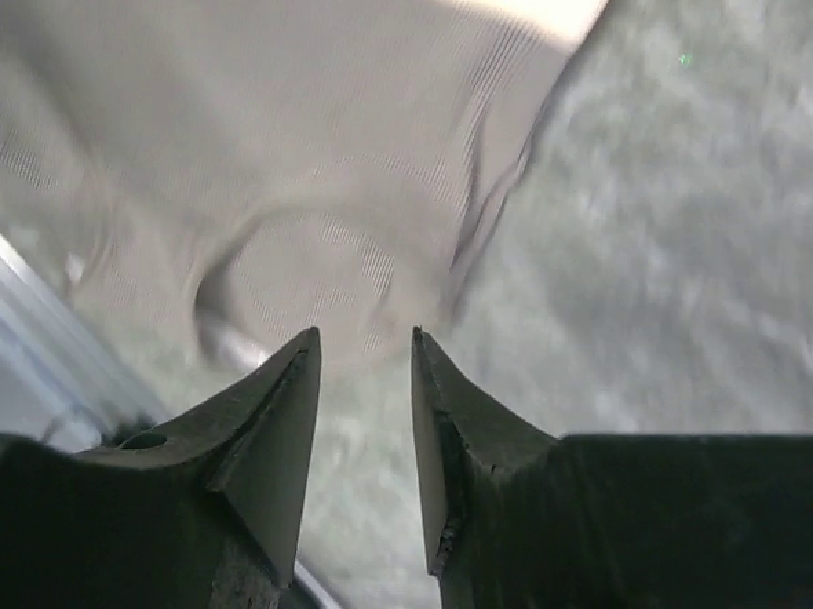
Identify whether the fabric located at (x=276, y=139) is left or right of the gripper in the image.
Left, that's it.
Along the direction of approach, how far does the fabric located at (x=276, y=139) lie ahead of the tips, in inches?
The fabric located at (x=276, y=139): 4.3 inches.
